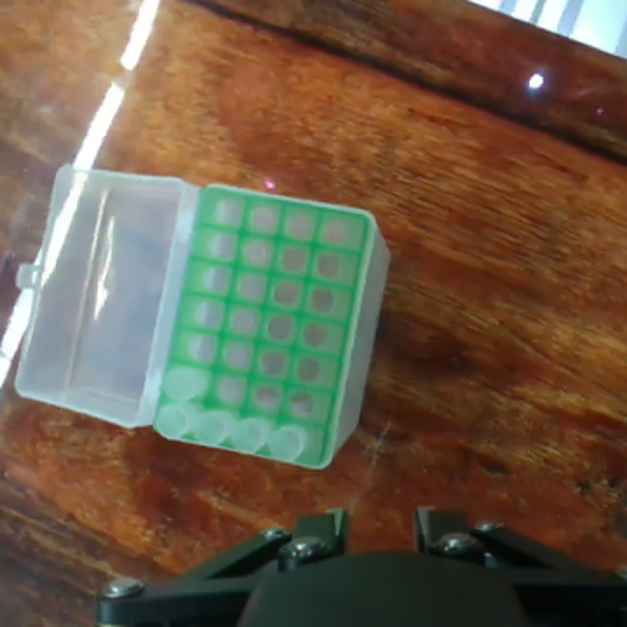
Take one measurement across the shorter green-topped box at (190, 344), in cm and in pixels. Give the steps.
True size ≈ 12.1 cm
Edges: (173, 437), (220, 186)
Apparent size = √((220 − 173)² + (437 − 186)²) = 255 px
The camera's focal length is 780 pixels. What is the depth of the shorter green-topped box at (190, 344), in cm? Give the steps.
Distance from the camera = focal length × true size / apparent size = 780 × 12.1 / 255 = 37.0 cm
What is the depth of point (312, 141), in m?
0.51
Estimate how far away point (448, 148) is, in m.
0.51
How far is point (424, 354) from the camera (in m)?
0.51
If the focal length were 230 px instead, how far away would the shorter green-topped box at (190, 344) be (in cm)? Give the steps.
Distance from the camera = focal length × true size / apparent size = 230 × 12.1 / 255 = 10.9 cm
